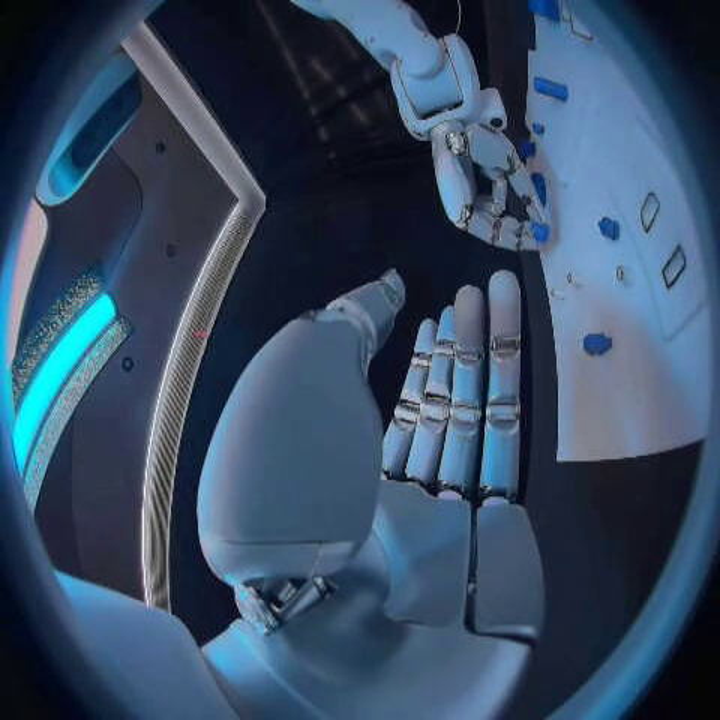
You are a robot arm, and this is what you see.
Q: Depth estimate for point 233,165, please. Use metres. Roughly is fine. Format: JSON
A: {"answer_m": 1.3}
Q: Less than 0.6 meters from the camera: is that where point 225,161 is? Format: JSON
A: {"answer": false}
